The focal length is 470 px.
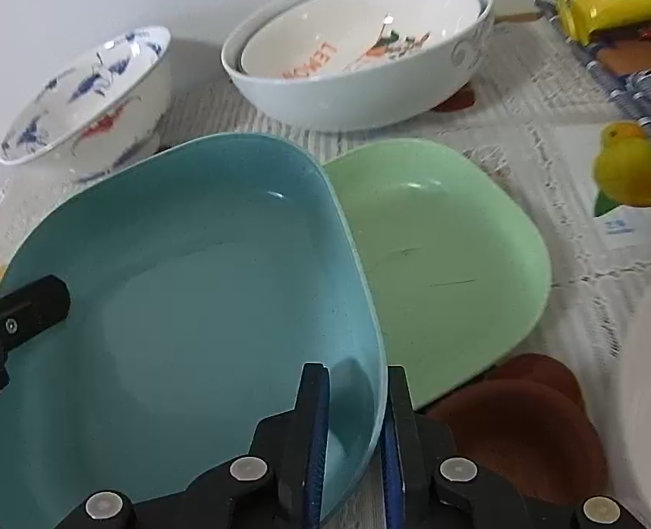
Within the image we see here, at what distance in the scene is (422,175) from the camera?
10.00 inches

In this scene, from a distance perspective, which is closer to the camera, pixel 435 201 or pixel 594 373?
pixel 594 373

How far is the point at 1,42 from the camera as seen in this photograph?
0.389m

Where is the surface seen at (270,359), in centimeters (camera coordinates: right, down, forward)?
(-1.8, 3.1, 15.3)

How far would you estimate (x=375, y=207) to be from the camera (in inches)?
10.16

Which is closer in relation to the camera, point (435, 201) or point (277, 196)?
point (277, 196)

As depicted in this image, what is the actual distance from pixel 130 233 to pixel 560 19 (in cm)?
38.0

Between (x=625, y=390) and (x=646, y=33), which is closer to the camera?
(x=625, y=390)

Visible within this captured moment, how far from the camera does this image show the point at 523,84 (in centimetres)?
30.3

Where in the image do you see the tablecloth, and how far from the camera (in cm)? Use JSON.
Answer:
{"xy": [571, 168], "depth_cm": 24.1}

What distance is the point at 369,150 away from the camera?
251mm

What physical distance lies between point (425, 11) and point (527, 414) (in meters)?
0.320

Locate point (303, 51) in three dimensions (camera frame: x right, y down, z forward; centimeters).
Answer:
(-2.0, -17.8, 36.5)

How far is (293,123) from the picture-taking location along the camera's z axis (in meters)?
0.300

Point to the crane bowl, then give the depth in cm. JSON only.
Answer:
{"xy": [92, 99], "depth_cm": 41.1}

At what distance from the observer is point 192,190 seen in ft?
0.591

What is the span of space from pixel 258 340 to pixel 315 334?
22mm

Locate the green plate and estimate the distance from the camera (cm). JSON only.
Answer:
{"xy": [441, 260], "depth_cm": 23.2}

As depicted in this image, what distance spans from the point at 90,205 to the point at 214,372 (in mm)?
86

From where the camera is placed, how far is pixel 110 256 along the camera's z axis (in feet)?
0.601
